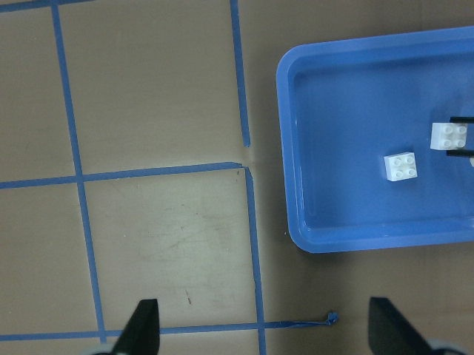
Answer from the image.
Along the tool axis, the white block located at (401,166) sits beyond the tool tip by 29.2 cm.
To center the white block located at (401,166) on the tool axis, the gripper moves 19.5 cm right and 4.2 cm up.
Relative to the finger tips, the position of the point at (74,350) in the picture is lower.
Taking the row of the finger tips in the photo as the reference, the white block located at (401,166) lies above it.
